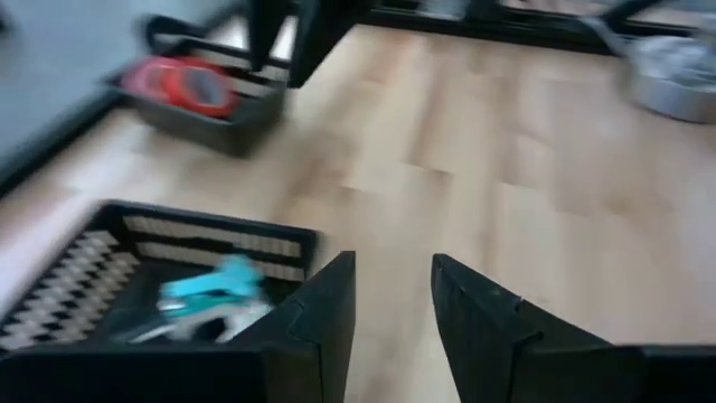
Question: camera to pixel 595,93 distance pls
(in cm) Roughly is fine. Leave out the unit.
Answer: 41

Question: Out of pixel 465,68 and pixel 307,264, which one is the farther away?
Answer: pixel 465,68

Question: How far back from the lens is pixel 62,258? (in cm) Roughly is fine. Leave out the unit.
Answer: 21

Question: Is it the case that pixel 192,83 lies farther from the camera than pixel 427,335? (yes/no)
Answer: yes

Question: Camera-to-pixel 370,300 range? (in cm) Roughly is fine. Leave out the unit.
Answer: 25

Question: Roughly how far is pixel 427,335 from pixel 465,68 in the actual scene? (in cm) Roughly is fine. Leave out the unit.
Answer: 35

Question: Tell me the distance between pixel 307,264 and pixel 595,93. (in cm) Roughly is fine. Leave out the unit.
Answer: 39

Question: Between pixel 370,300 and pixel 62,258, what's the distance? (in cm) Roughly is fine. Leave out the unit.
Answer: 19

